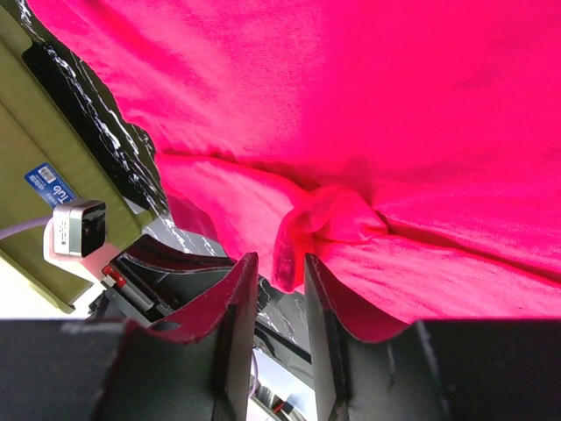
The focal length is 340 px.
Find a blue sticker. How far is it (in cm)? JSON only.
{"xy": [44, 179], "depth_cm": 38.4}
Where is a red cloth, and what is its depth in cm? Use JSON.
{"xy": [379, 136], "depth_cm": 13.4}
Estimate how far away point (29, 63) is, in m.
0.355
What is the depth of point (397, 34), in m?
0.105
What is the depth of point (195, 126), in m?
0.219
